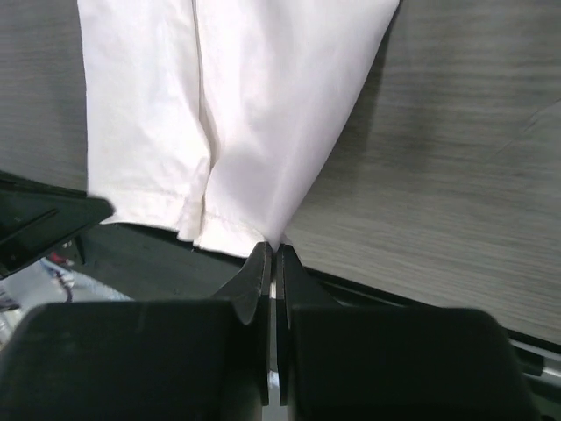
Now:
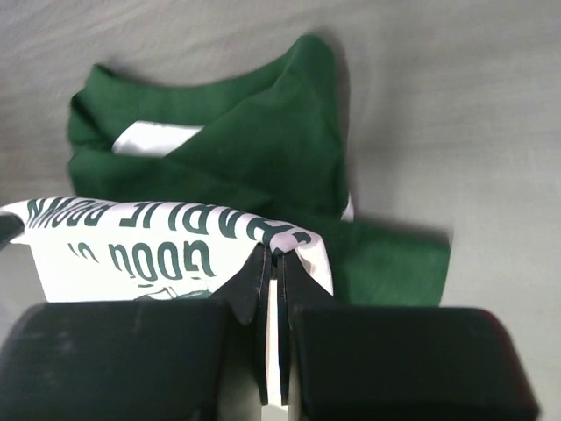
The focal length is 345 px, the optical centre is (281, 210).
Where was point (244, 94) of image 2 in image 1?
out of view
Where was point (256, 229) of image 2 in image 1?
moved
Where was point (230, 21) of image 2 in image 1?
out of view
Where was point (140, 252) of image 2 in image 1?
out of view
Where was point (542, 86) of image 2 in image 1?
out of view
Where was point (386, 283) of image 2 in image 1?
out of view
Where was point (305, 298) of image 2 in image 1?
on the gripper
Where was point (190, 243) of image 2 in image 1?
out of view
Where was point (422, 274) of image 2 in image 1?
out of view
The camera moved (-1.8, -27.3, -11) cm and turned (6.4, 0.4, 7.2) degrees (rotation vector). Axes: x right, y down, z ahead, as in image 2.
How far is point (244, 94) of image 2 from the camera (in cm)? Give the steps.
Same point in image 1: out of view, so can't triangulate
Depth by eye ≈ 19.3 cm
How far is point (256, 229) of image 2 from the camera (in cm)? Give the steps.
Same point in image 1: it moved, so can't triangulate
Depth by eye ≈ 13.8 cm
